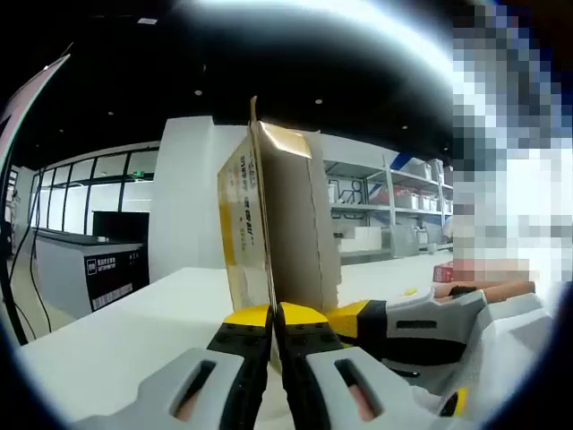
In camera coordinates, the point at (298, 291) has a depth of 0.15 m.
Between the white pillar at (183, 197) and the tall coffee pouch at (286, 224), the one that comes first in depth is the tall coffee pouch.
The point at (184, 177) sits 2.22 m from the camera.
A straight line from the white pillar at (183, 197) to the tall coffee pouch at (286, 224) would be 2.40 m long.
